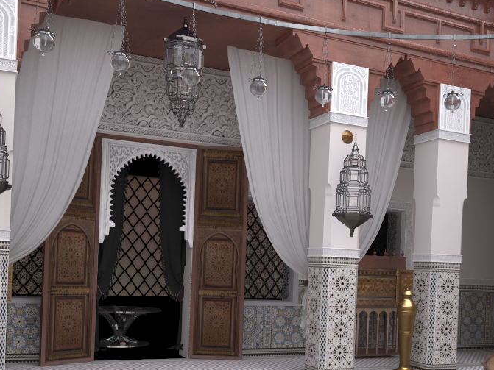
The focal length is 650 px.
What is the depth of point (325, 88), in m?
3.03
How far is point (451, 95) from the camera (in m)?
3.06
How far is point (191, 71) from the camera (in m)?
2.80
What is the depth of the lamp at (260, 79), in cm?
298.1
